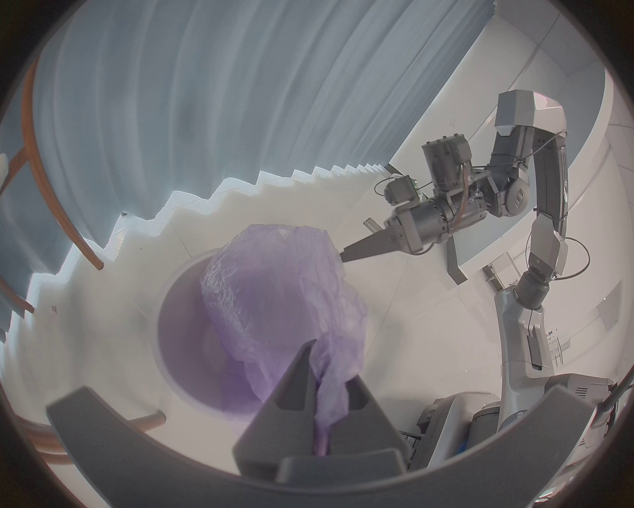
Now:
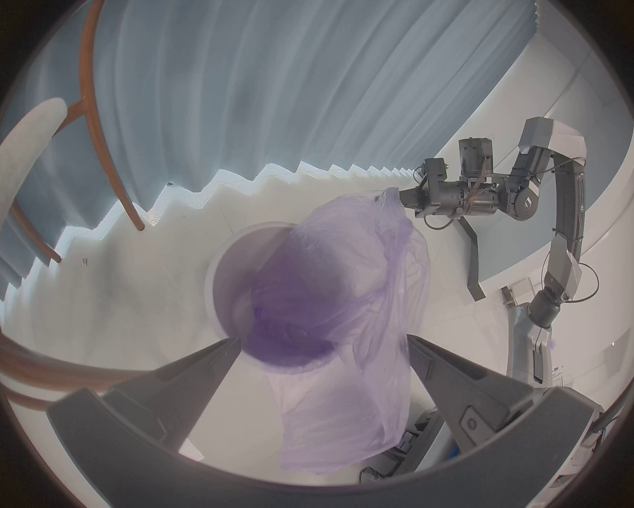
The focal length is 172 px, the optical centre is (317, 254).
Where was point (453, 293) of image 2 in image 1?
[434, 282]
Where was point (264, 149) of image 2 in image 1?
[217, 164]
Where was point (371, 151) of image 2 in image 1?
[333, 151]
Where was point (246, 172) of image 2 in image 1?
[200, 191]
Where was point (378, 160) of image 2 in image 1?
[341, 159]
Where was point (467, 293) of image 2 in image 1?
[448, 279]
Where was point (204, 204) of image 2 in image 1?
[161, 230]
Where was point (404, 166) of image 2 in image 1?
[369, 161]
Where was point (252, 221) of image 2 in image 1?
[213, 242]
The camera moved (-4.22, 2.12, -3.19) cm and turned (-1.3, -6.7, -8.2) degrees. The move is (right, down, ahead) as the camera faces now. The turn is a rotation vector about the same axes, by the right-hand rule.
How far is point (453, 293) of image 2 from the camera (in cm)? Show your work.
In image 1: (434, 282)
Lens distortion: too large to triangulate
Depth ≈ 87.1 cm
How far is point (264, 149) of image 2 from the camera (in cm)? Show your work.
In image 1: (217, 164)
Lens distortion: too large to triangulate
Depth ≈ 54.8 cm
